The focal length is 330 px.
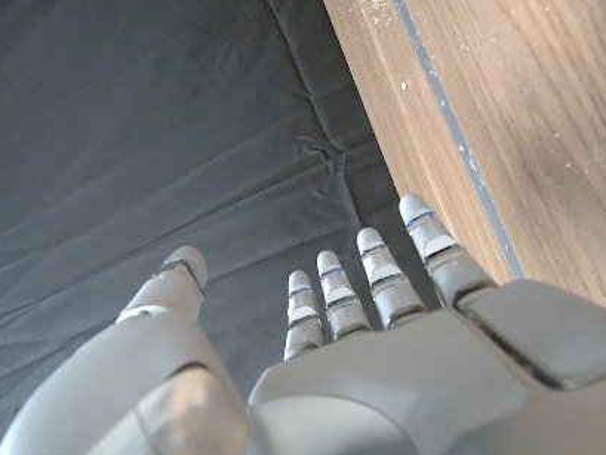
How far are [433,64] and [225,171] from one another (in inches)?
16.06

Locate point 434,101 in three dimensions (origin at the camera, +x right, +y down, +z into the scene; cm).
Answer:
(11.4, -9.9, 29.5)

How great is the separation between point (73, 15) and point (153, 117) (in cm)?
34.2

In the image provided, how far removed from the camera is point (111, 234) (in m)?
0.616

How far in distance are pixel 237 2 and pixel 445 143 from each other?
1.867ft

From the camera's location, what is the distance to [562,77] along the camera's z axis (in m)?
0.156

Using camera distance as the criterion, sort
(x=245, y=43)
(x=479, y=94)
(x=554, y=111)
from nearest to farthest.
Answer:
(x=554, y=111) → (x=479, y=94) → (x=245, y=43)

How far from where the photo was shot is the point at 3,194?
0.686m

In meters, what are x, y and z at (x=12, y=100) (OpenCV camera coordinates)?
(-0.649, -0.260, 0.742)

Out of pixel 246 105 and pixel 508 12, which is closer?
pixel 508 12

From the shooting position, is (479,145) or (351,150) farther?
(351,150)

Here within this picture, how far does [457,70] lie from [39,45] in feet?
3.020

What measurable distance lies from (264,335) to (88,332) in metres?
0.333

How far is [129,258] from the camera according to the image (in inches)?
23.56

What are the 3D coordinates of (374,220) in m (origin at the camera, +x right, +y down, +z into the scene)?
(0.114, -0.009, 0.536)

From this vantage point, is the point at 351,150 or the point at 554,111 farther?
the point at 351,150

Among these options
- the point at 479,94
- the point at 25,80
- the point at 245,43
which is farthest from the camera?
the point at 25,80

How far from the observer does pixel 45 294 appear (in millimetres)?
615

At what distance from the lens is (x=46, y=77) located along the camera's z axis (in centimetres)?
73.5

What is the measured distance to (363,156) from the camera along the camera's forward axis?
56.1 cm

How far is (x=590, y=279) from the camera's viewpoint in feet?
0.581

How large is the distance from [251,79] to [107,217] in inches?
14.34

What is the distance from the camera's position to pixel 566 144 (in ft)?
0.541
